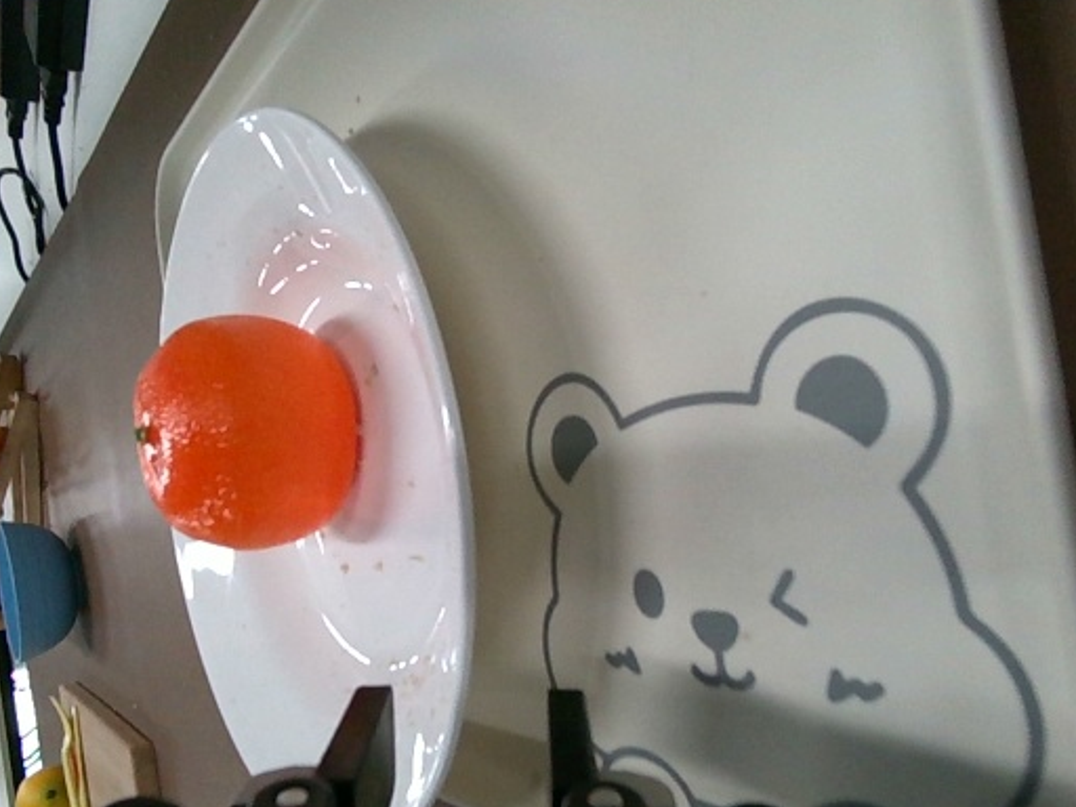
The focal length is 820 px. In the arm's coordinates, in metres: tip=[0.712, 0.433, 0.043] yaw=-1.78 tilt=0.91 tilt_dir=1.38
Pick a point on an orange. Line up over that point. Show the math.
Orange: at (246, 398)
Spot straight below the gripper: (617, 682)
Gap right in the picture ≈ -0.107 m
Gap up in the picture ≈ 0.063 m
Picture right, in the arm's axes = (cos(yaw), sin(yaw)) = (cos(-1.78), sin(-1.78)) = (-0.208, -0.978)
Picture up, in the arm's axes = (-sin(yaw), cos(yaw)) = (0.978, -0.208)
Move = gap right · picture right + gap up · picture up = -0.107 · (-0.208, -0.978) + 0.063 · (0.978, -0.208) = (0.084, 0.092) m
Target = tip + move = (0.712, 0.433) + (0.084, 0.092) = (0.796, 0.525) m
Distance to move = √(0.084² + 0.092²) = 0.125 m
Lined up to begin with (within 0.02 m)? 0.125 ≥ 0.02, so no
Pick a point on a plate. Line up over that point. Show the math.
Plate: at (288, 234)
Spot straight below the gripper: (617, 682)
Gap right in the picture ≈ -0.137 m
Gap up in the picture ≈ 0.114 m
Picture right, in the arm's axes = (cos(yaw), sin(yaw)) = (cos(-1.78), sin(-1.78)) = (-0.208, -0.978)
Picture up, in the arm's axes = (-sin(yaw), cos(yaw)) = (0.978, -0.208)
Move = gap right · picture right + gap up · picture up = -0.137 · (-0.208, -0.978) + 0.114 · (0.978, -0.208) = (0.140, 0.110) m
Target = tip + move = (0.712, 0.433) + (0.140, 0.110) = (0.852, 0.543) m
Distance to move = √(0.140² + 0.110²) = 0.178 m
Lined up to begin with (within 0.02 m)? 0.178 ≥ 0.02, so no
